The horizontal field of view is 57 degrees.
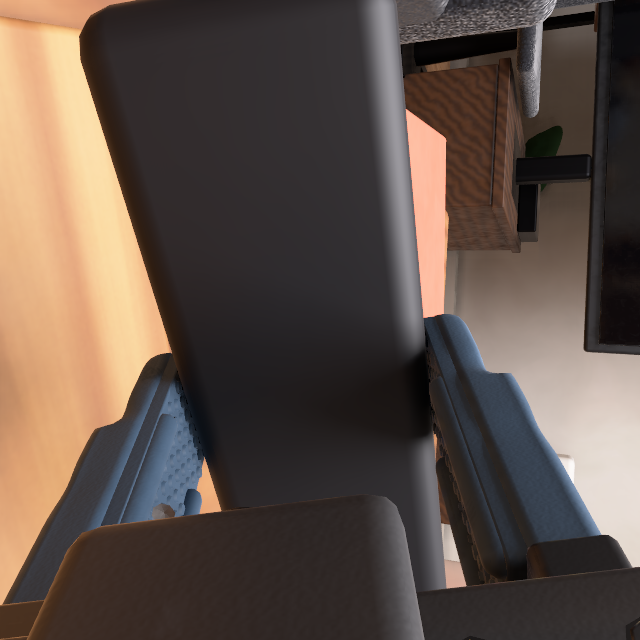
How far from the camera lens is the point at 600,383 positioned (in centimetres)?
299.3

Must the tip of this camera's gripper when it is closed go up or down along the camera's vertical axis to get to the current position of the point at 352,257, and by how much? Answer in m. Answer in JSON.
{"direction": "up", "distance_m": 0.029}

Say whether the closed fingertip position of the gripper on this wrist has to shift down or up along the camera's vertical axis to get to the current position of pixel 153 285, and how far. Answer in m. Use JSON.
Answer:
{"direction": "up", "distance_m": 0.023}

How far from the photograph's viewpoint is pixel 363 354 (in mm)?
134

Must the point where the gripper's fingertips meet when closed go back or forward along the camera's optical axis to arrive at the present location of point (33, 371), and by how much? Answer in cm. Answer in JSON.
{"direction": "forward", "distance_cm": 2.0}

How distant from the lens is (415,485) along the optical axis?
0.499 ft

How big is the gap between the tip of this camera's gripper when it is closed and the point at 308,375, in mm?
22

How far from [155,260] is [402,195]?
0.173 ft

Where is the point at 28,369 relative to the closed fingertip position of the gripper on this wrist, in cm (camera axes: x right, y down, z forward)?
(-8.4, -0.1, 1.8)

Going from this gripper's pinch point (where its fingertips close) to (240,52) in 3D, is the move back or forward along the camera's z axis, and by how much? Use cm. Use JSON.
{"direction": "back", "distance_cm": 5.2}

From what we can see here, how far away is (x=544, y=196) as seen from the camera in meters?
3.151

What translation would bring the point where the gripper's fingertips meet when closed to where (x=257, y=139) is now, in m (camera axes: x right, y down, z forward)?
(-0.009, -0.050, -0.046)

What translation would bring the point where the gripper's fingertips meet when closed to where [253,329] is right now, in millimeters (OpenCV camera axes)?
(-12, -14, -27)

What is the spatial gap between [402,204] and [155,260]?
0.172ft

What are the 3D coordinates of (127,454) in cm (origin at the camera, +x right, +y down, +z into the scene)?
(-3.8, 2.6, 11.6)

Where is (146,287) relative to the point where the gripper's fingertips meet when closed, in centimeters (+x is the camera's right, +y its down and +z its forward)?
(-6.3, -2.8, 6.6)

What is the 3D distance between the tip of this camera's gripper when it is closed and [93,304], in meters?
0.087

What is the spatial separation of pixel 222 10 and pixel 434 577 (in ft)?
0.497

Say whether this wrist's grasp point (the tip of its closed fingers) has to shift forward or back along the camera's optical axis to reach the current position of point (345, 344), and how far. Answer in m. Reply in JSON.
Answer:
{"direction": "back", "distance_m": 0.025}

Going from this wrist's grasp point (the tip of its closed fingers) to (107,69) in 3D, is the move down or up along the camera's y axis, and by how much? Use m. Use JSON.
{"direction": "up", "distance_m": 0.061}
